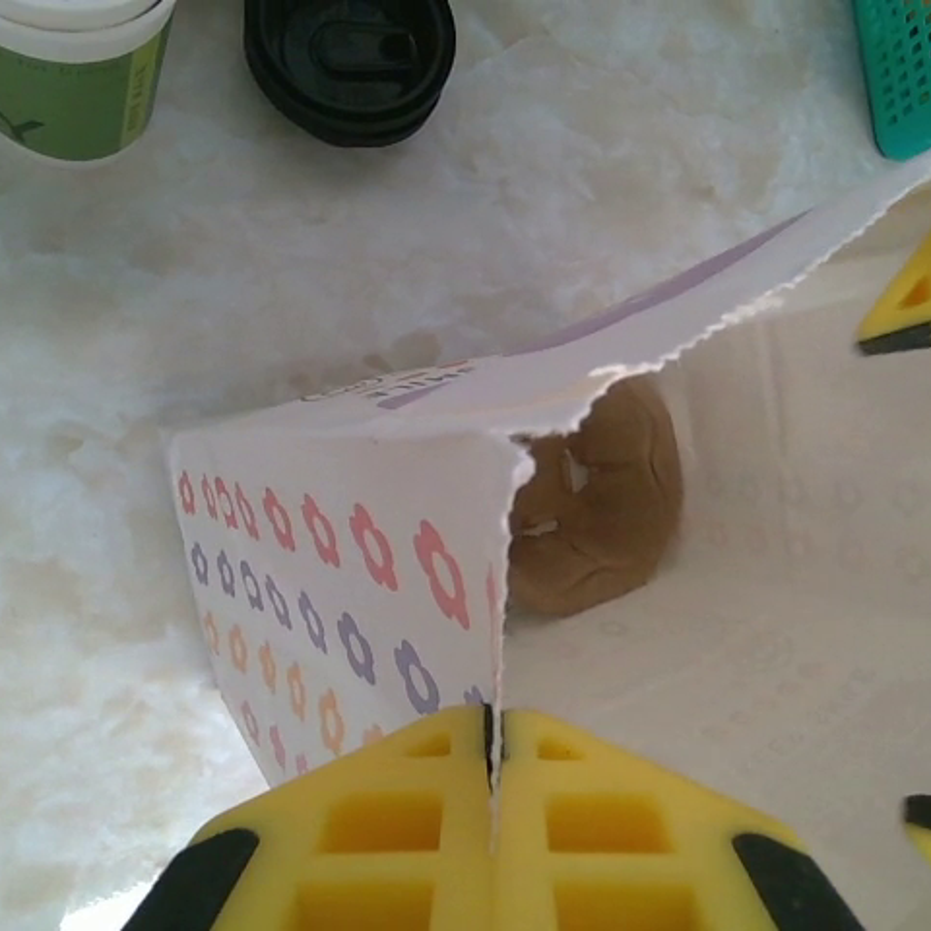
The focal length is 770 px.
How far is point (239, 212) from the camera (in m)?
0.336
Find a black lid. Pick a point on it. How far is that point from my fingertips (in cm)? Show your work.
Where the fingertips would meet: at (496, 750), depth ≈ 9.4 cm
Black lid: at (353, 68), depth ≈ 34.1 cm
Ahead = object depth - fingertip depth = 34.1 - 9.4 = 24.7 cm
Right of the fingertips ≈ -6.2 cm
Down from the fingertips ≈ -21.6 cm
Distance = sqrt(ahead^2 + right^2 + down^2) = sqrt(24.7^2 + (-6.2)^2 + (-21.6)^2) = 33.4 cm
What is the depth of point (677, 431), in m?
0.346
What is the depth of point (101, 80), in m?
0.243
